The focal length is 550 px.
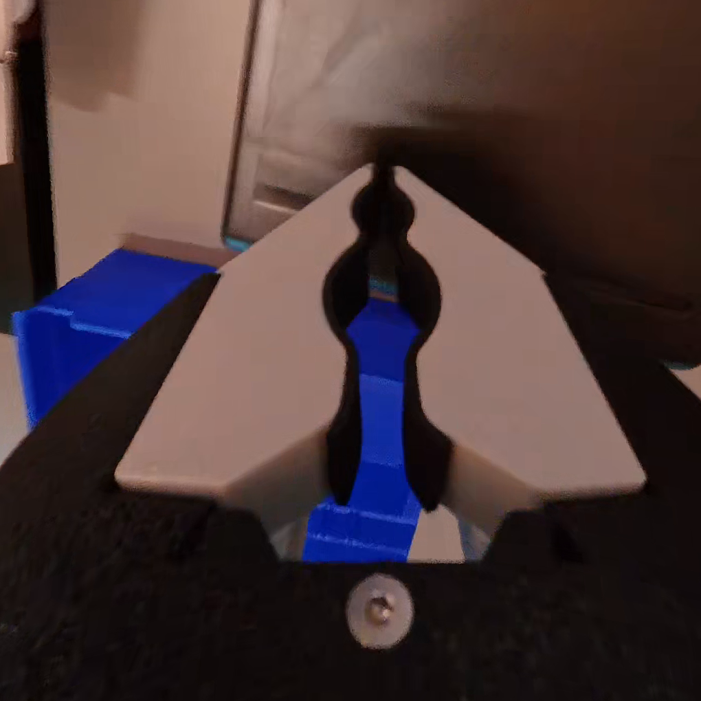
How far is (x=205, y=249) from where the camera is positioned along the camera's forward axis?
0.423 meters

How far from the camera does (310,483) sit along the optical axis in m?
0.075

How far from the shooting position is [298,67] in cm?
12.9

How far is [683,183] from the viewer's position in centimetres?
13.6

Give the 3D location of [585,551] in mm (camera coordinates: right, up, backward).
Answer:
(25, -20, -63)

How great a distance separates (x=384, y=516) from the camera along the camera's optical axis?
1.704ft

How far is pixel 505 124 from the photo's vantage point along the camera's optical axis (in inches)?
5.18

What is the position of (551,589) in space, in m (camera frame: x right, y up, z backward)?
(0.019, -0.021, -0.057)

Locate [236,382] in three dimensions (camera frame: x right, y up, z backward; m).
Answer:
(-0.015, -0.003, -0.081)

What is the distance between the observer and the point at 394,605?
58mm

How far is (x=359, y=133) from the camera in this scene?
138 millimetres

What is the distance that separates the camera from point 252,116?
0.140 metres
